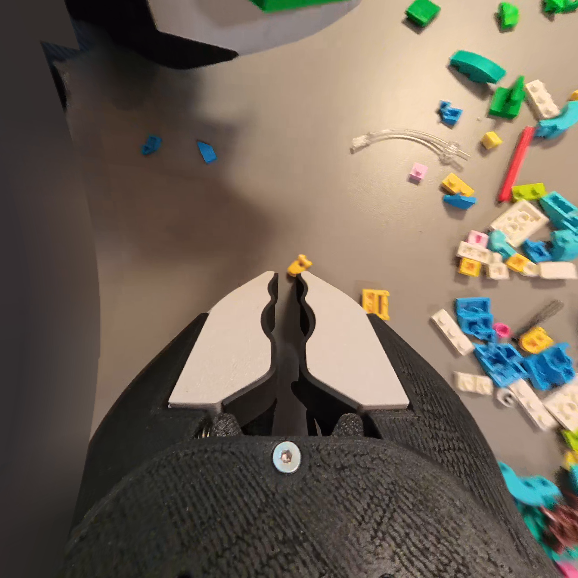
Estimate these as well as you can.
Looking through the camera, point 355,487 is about 0.045 m away.
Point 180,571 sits 0.036 m from the camera.
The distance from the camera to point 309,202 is 0.154 m.
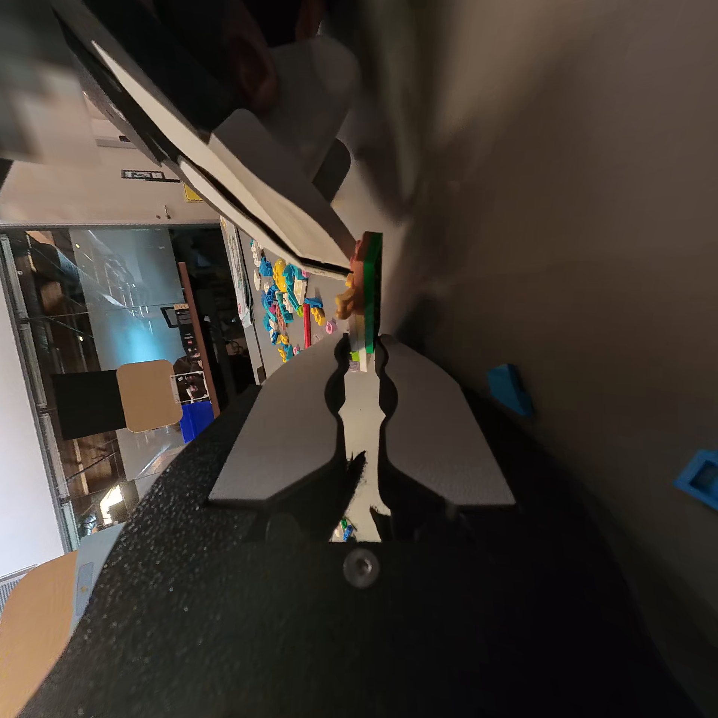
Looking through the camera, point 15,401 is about 2.879 m away.
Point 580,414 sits 0.074 m from the camera.
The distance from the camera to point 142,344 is 3.433 m.
